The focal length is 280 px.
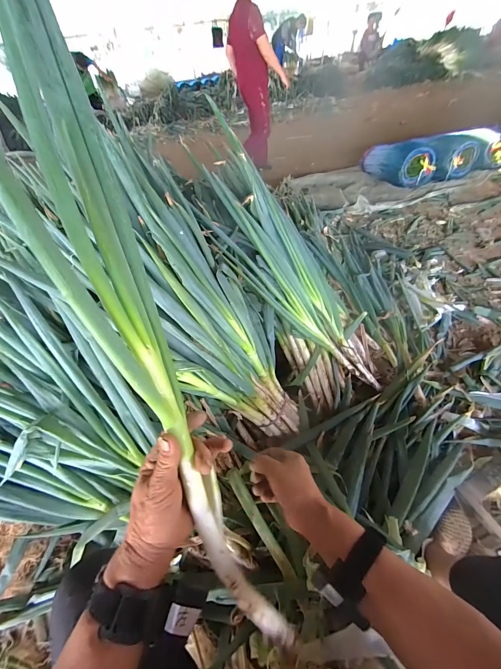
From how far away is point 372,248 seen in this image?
1.688 m

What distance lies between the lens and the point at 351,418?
0.893m

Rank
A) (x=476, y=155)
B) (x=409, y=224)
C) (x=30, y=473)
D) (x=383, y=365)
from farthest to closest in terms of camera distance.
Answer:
(x=476, y=155), (x=409, y=224), (x=383, y=365), (x=30, y=473)

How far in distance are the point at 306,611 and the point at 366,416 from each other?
52.3 cm

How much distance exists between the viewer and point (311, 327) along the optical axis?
0.937 meters

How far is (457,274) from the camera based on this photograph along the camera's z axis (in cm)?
145.7

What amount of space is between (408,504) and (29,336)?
36.48 inches

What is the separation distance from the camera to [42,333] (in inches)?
21.98

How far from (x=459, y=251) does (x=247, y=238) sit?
1.414m

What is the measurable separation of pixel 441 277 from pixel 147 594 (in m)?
1.672

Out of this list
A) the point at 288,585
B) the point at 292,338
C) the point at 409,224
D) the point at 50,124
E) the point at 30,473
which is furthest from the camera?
the point at 409,224

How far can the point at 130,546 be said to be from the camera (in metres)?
0.255

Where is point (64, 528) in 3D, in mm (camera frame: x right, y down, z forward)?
(-477, 497, 721)

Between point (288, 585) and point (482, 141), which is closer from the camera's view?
point (288, 585)

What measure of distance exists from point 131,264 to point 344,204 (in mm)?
2087

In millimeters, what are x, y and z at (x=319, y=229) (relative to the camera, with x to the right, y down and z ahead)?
(336, -510, 1367)

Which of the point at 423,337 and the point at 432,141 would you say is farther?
the point at 432,141

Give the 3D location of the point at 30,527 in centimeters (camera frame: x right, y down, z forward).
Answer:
(-56.6, 49.7, 72.6)

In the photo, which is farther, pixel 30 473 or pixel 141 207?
pixel 30 473

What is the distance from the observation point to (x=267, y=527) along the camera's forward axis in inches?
24.45

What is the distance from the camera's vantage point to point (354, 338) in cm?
106.1

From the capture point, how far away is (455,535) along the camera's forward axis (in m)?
0.692

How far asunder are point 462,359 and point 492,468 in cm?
65.2
